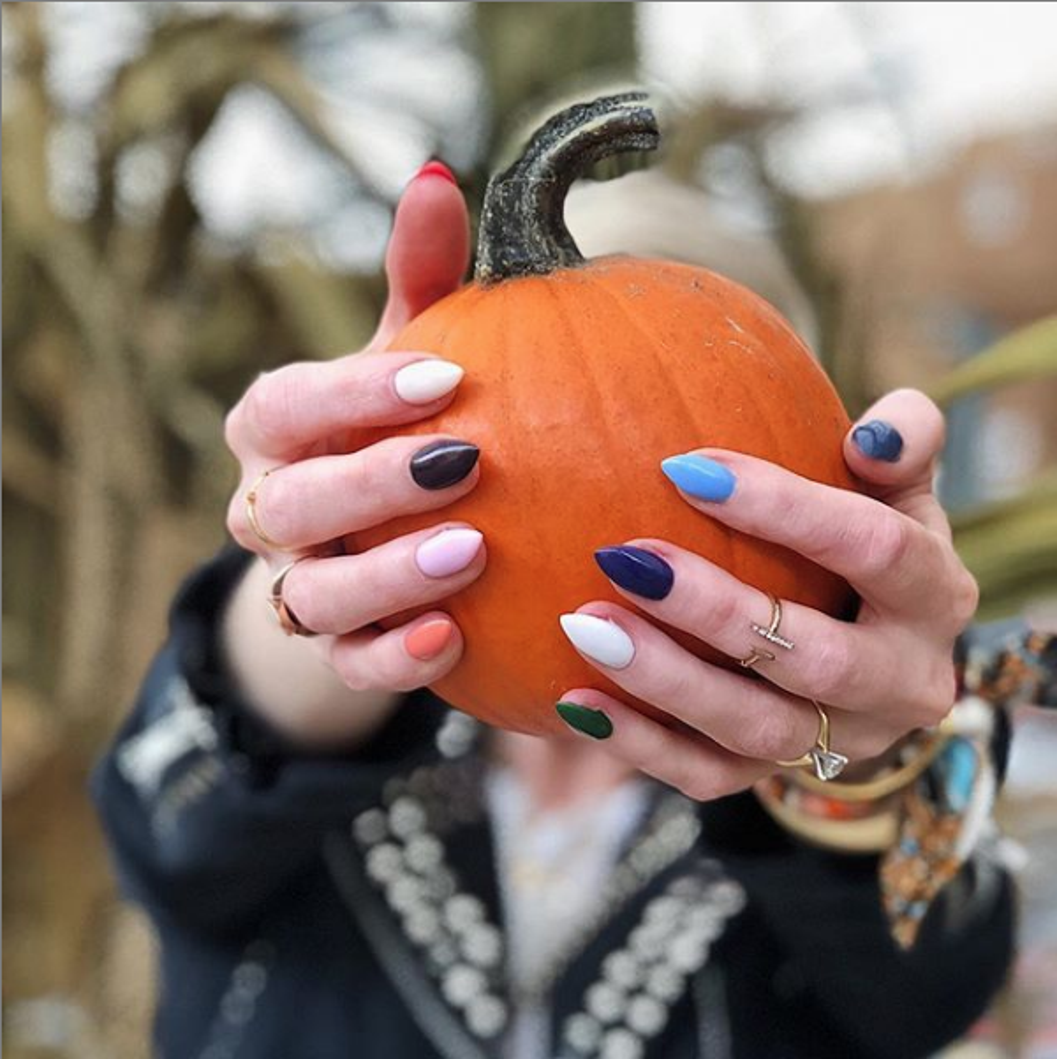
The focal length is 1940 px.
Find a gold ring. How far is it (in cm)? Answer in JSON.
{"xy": [280, 605], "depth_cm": 43.3}
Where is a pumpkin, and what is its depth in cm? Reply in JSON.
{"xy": [599, 422], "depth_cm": 41.0}
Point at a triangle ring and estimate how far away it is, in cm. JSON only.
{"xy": [820, 753], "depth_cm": 42.4}
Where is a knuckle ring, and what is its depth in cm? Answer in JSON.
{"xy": [768, 636], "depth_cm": 39.3}
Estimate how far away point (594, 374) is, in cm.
41.4
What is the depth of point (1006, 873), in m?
0.64
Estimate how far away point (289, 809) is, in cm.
58.2
